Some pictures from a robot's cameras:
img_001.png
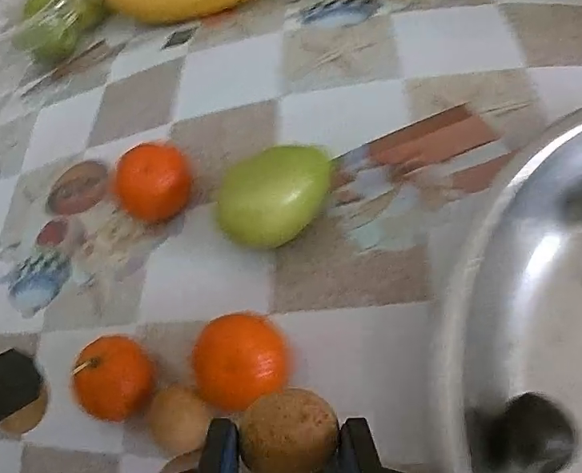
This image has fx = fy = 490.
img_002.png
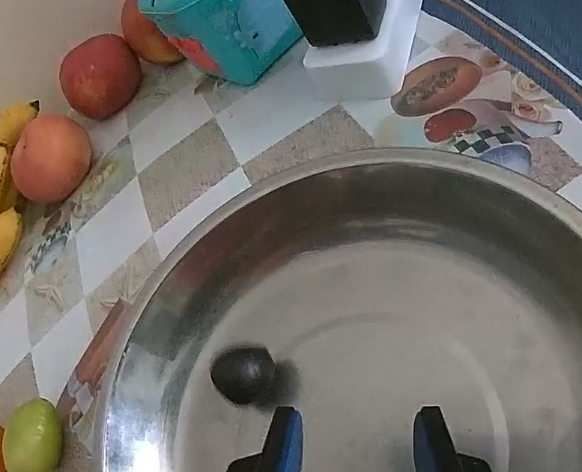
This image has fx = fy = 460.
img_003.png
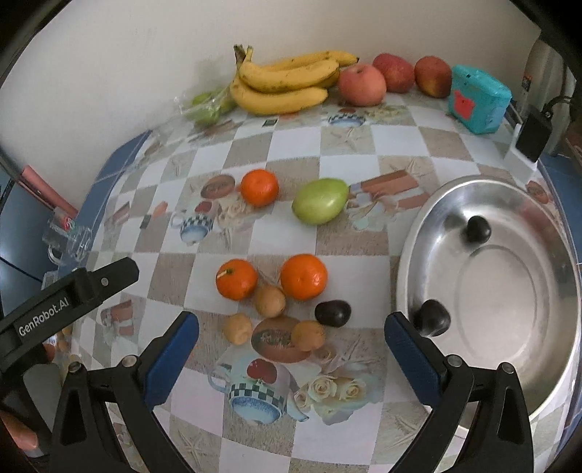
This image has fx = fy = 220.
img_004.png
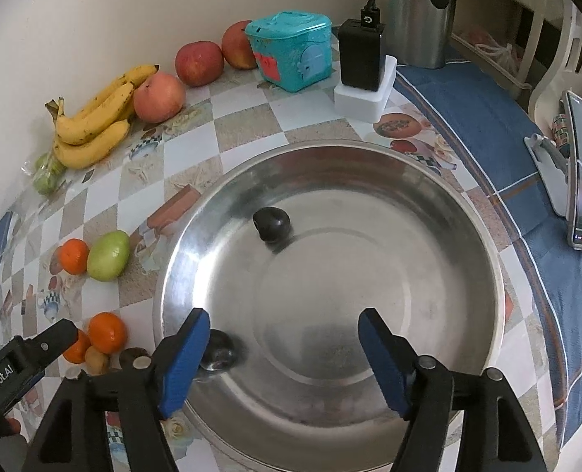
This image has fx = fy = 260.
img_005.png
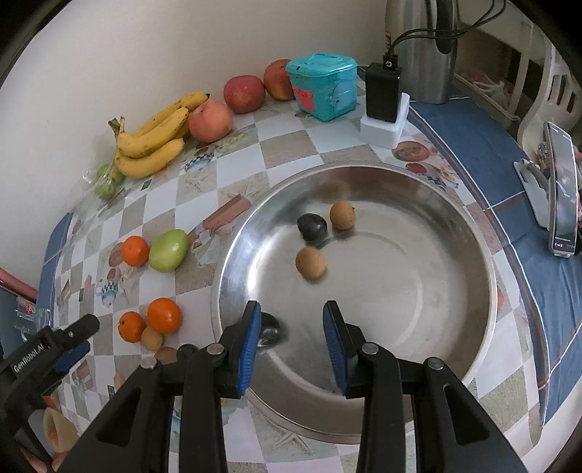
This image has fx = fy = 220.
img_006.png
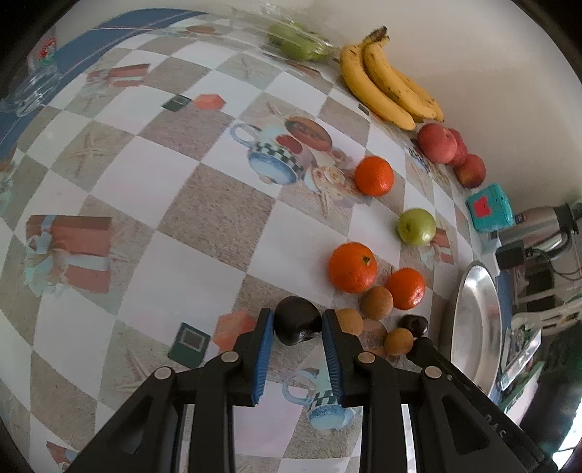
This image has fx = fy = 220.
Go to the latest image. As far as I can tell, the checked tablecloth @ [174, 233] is 129 mm from the camera.
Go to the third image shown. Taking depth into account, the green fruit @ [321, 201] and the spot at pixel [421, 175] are 126 mm apart.
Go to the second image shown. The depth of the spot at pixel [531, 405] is 141 mm.
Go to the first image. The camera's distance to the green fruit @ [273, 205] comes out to 194 mm.
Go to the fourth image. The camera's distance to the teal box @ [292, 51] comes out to 216 mm.
